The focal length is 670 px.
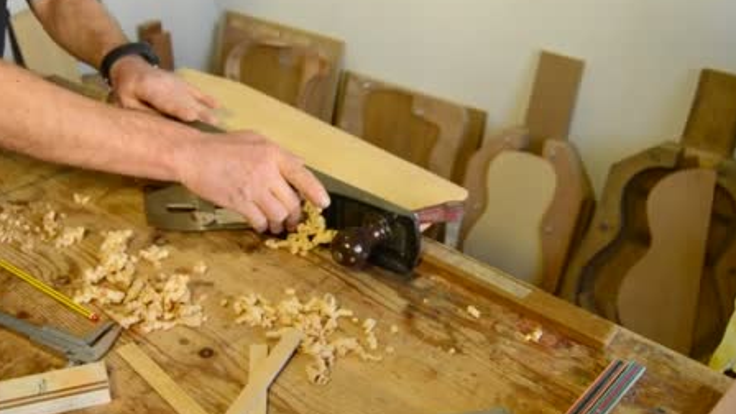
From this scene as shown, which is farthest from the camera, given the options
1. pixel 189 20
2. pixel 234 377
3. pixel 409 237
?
pixel 189 20

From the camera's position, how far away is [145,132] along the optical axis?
3.52 feet

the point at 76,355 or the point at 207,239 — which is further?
the point at 207,239

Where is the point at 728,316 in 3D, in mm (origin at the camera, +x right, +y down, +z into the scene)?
(1015, 310, 1941)

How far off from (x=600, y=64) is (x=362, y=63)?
0.94m

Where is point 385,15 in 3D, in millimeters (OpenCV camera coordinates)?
(61, -702, 2499)

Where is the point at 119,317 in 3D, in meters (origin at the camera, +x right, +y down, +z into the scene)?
(-0.38, 0.17, 1.00)

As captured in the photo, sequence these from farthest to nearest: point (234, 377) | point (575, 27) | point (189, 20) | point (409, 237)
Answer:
point (189, 20)
point (575, 27)
point (409, 237)
point (234, 377)

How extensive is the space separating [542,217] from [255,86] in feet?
4.52

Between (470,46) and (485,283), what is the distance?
4.58ft

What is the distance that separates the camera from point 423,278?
1.13 meters

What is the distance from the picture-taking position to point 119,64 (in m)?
1.46

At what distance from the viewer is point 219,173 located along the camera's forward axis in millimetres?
1068

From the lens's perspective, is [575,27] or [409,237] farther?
[575,27]

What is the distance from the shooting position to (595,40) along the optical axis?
2.05m

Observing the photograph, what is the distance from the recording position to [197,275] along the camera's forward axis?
1.11 meters

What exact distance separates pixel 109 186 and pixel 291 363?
63 cm

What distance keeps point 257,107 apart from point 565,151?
3.53 feet

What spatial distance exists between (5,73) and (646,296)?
70.9 inches

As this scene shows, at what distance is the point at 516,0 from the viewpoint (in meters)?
2.16

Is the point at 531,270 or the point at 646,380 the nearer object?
the point at 646,380

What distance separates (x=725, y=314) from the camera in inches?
76.7

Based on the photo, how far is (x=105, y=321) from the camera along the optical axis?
100 centimetres
